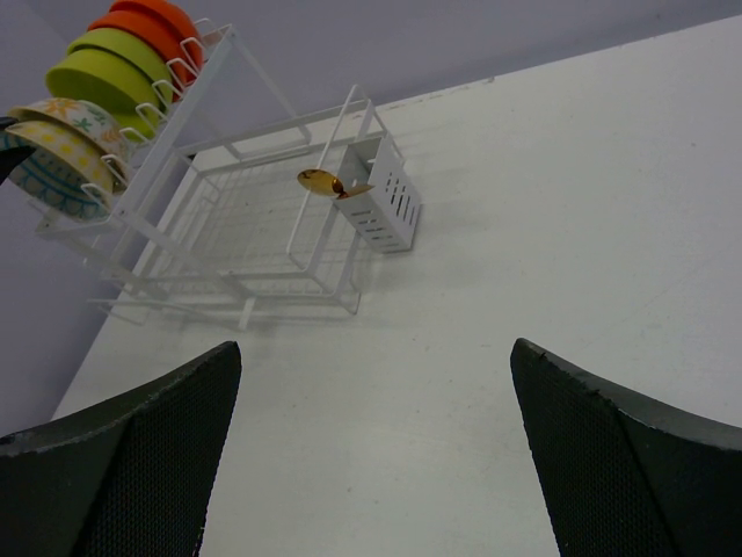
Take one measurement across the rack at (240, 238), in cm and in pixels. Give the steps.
Physical size ≈ 36.0 cm
Edge pixels: (167, 309), (275, 84)
Apparent size = √((275 − 167)² + (309 − 84)²) = 250 px
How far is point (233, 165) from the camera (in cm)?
81.4
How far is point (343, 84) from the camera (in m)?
0.76
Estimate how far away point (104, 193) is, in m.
0.43
